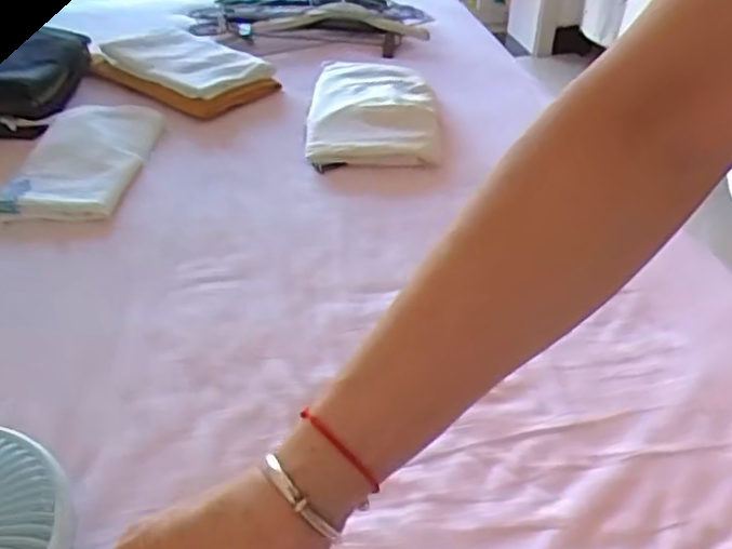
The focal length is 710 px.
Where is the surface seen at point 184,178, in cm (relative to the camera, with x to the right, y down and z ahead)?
(-22.0, -11.6, 85.8)

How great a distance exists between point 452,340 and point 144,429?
0.356 m

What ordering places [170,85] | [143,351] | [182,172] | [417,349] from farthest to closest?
[170,85]
[182,172]
[143,351]
[417,349]

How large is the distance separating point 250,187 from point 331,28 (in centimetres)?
46.5

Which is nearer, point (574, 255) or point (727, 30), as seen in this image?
point (727, 30)

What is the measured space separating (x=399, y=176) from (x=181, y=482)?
0.505m

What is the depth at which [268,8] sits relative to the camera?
3.975 feet

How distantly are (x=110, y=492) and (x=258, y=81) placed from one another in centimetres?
69.3

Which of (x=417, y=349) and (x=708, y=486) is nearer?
(x=417, y=349)

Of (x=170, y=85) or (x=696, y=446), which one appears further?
(x=170, y=85)

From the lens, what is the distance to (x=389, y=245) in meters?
0.751

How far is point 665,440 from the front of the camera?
56.1 cm

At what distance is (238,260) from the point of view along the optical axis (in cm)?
74.4

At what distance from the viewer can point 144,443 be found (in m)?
0.555

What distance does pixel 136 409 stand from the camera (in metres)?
0.581

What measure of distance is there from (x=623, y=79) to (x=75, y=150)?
76.6 centimetres

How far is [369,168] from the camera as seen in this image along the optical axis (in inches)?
35.03

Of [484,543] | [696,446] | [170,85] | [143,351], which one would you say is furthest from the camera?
[170,85]

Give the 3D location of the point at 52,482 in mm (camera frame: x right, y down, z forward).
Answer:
(-204, 136, 461)

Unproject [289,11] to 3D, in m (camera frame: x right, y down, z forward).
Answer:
(-0.134, -0.460, 1.236)

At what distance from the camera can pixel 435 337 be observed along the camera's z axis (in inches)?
11.79

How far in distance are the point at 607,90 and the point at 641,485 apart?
0.354m

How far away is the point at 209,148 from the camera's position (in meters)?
0.930
